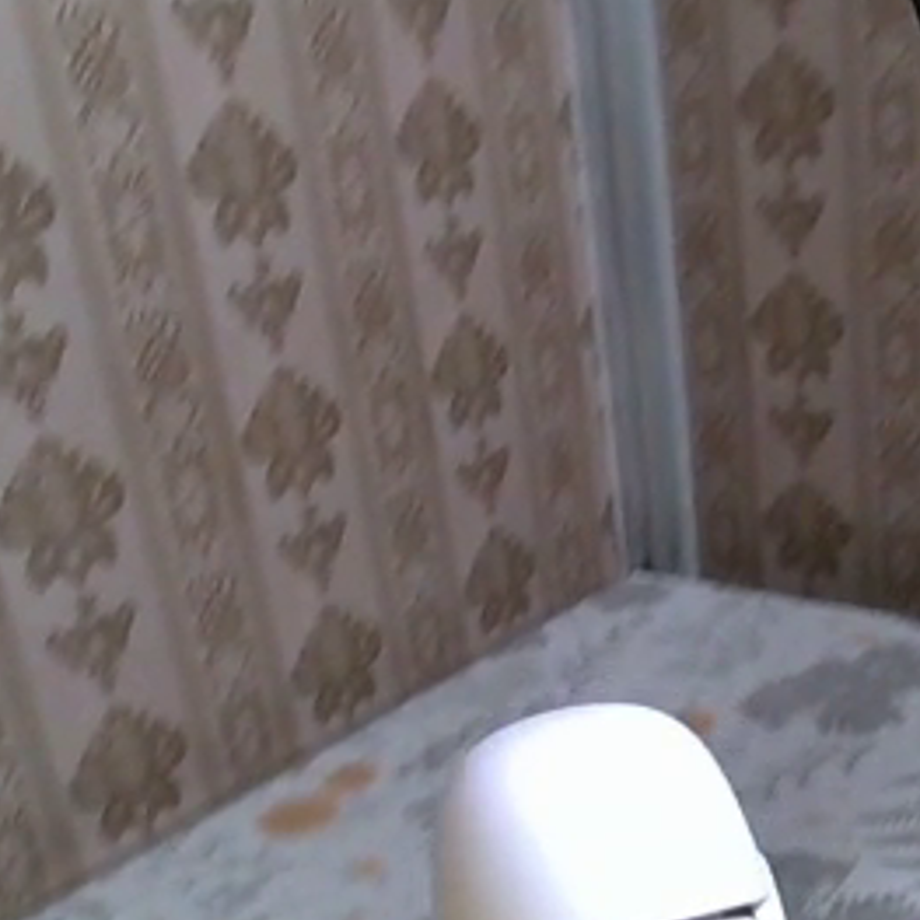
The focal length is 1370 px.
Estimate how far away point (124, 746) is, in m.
0.679
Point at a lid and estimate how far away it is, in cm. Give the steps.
Pixel: (592, 820)
Endpoints: (439, 857), (735, 801)
Apparent size = sqrt((735 - 439)^2 + (857 - 801)^2) = 301 px
Physical size: about 1.8 cm
Distance = focal length * physical size / apparent size = 1370 * 1.8 / 301 = 8.2 cm
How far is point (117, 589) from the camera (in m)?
0.665
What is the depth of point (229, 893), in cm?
61.0
